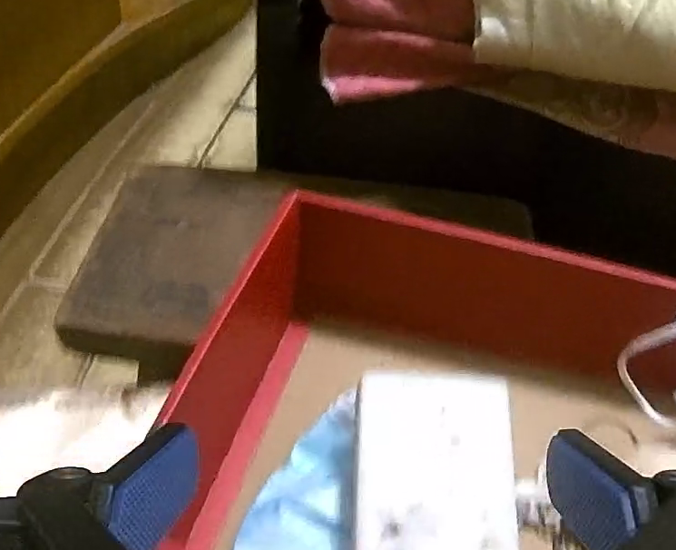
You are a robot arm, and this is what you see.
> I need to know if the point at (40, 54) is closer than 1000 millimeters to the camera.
Yep.
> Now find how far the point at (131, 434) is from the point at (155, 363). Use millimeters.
55 millimeters.
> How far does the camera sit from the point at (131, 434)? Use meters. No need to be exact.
0.30 meters.
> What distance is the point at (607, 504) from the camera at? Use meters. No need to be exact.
0.10 meters.
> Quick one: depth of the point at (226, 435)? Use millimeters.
287 millimeters.
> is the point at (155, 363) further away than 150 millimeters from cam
Yep.
